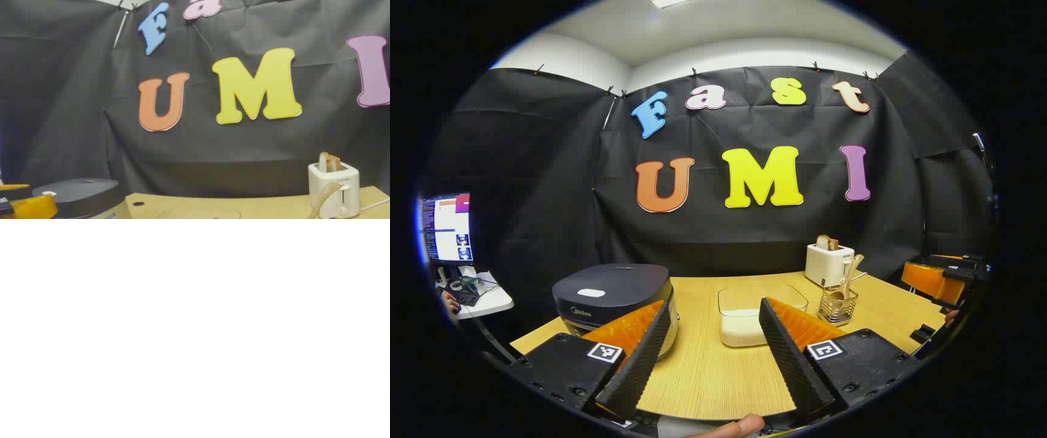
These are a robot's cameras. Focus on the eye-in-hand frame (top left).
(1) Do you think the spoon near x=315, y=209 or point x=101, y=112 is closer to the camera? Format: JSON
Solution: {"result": "spoon near x=315, y=209"}
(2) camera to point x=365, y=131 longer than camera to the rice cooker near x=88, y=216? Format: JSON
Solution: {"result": true}
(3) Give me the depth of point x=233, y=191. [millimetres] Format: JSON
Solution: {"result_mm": 856}
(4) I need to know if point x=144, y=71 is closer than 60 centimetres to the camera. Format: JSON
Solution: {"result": false}
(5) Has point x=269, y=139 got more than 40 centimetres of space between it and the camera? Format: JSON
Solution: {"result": true}
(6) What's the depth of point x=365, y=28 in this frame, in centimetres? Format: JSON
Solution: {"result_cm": 62.9}
